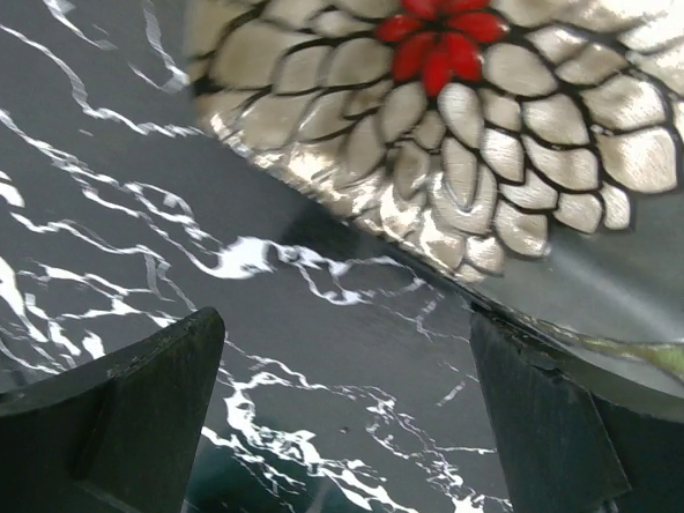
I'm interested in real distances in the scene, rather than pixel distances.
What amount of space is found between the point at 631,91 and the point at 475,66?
0.124 feet

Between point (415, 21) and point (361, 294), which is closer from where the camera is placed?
point (415, 21)

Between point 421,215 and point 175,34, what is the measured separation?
97 millimetres

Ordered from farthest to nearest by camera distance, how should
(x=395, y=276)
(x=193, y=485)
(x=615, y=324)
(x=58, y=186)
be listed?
(x=193, y=485) > (x=58, y=186) > (x=395, y=276) > (x=615, y=324)

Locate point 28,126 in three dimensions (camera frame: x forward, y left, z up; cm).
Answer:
(17.5, 12.0, 5.0)

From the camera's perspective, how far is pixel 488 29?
108mm

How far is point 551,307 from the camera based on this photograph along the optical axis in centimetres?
13.2

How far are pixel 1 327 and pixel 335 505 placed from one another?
0.191 m

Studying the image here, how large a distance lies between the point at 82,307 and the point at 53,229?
38 mm

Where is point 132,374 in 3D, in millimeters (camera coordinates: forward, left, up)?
(88, 41, -23)

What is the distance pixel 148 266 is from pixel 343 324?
0.085 m

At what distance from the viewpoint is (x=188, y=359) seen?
0.118 m

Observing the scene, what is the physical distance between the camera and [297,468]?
212 mm

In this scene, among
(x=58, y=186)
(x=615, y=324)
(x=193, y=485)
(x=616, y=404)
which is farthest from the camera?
(x=193, y=485)

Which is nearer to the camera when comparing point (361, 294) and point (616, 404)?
point (616, 404)

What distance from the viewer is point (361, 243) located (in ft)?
0.507

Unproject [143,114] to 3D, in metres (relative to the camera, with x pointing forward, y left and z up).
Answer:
(0.159, 0.069, 0.049)

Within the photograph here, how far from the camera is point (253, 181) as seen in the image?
15.7 cm

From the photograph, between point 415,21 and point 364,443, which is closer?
point 415,21

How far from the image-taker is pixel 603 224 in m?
0.120

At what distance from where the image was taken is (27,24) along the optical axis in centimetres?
15.8

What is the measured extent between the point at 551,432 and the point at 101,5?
0.178m

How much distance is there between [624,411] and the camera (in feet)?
0.223
